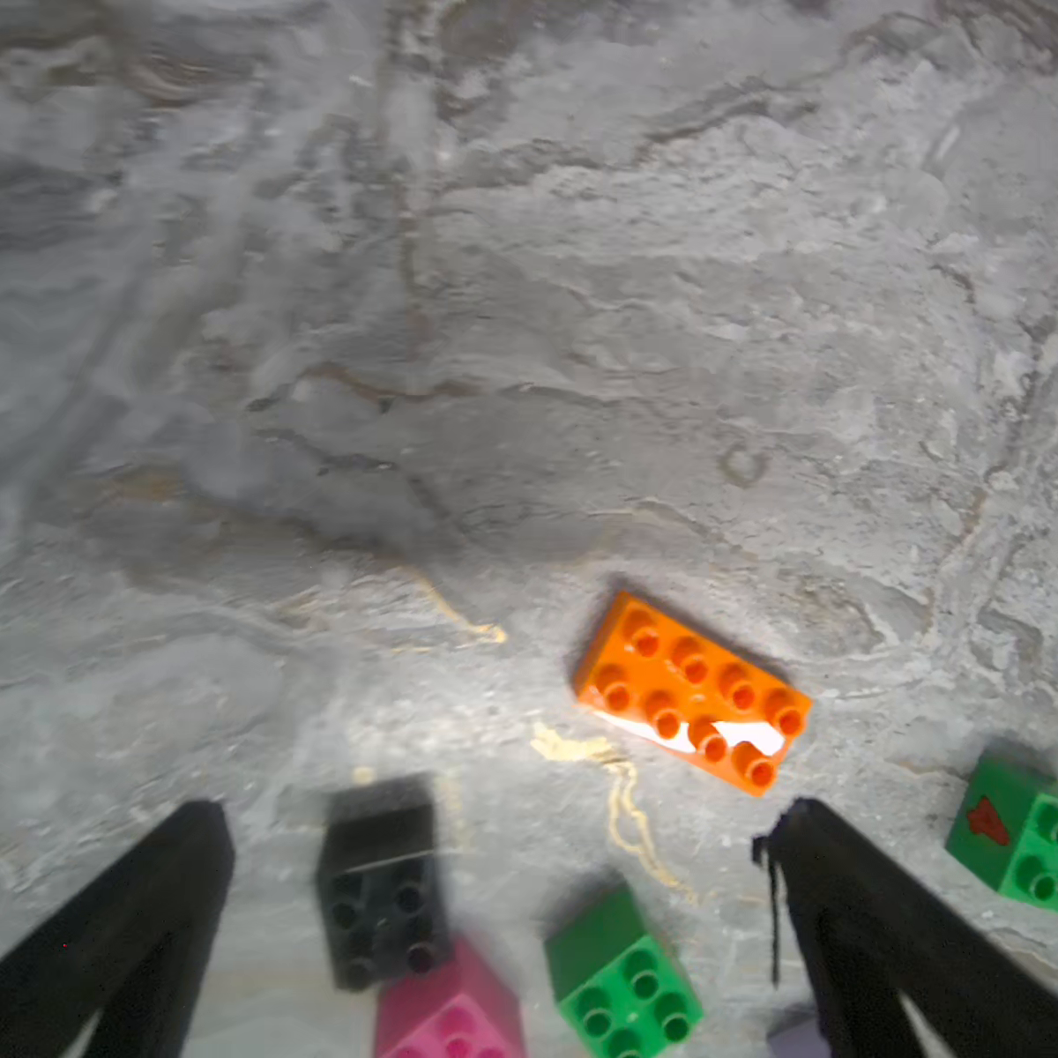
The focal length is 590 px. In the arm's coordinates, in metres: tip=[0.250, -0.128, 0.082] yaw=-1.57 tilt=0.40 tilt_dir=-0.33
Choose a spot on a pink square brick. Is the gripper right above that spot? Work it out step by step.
Pink square brick: at (450, 1011)
Spot straight below the gripper: (470, 663)
Offset right in the picture: about -0.007 m
Offset up in the picture: about -0.091 m
Picture right, in the arm's axes = (cos(yaw), sin(yaw)) = (cos(-1.57), sin(-1.57)) = (0.001, -1.000)
Picture up, in the arm's axes = (-sin(yaw), cos(yaw)) = (1.000, 0.001)
Move = offset right * picture right + offset up * picture up = -0.007 * (0.001, -1.000) + (-0.091) * (1.000, 0.001) = (-0.091, 0.007) m
Target = tip + move = (0.250, -0.128) + (-0.091, 0.007) = (0.159, -0.121) m
Distance to move = sqrt((-0.091)^2 + 0.007^2) = 0.091 m
Lined up (within 0.02 m)? 0.091 >= 0.02, so no
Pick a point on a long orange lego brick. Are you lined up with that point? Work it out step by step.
Long orange lego brick: at (662, 681)
Spot straight below the gripper: (470, 663)
Offset right in the picture: about 0.054 m
Offset up in the picture: about -0.004 m
Picture right, in the arm's axes = (cos(yaw), sin(yaw)) = (cos(-1.57), sin(-1.57)) = (0.001, -1.000)
Picture up, in the arm's axes = (-sin(yaw), cos(yaw)) = (1.000, 0.001)
Move = offset right * picture right + offset up * picture up = 0.054 * (0.001, -1.000) + (-0.004) * (1.000, 0.001) = (-0.004, -0.054) m
Target = tip + move = (0.250, -0.128) + (-0.004, -0.054) = (0.246, -0.182) m
Distance to move = sqrt((-0.004)^2 + (-0.054)^2) = 0.054 m
Lined up (within 0.02 m)? 0.054 >= 0.02, so no
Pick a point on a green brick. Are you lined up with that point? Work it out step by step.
Green brick: at (627, 1001)
Spot straight below the gripper: (470, 663)
Offset right in the picture: about 0.042 m
Offset up in the picture: about -0.087 m
Picture right, in the arm's axes = (cos(yaw), sin(yaw)) = (cos(-1.57), sin(-1.57)) = (0.001, -1.000)
Picture up, in the arm's axes = (-sin(yaw), cos(yaw)) = (1.000, 0.001)
Move = offset right * picture right + offset up * picture up = 0.042 * (0.001, -1.000) + (-0.087) * (1.000, 0.001) = (-0.087, -0.042) m
Target = tip + move = (0.250, -0.128) + (-0.087, -0.042) = (0.163, -0.170) m
Distance to move = sqrt((-0.087)^2 + (-0.042)^2) = 0.097 m
Lined up (within 0.02 m)? 0.097 >= 0.02, so no
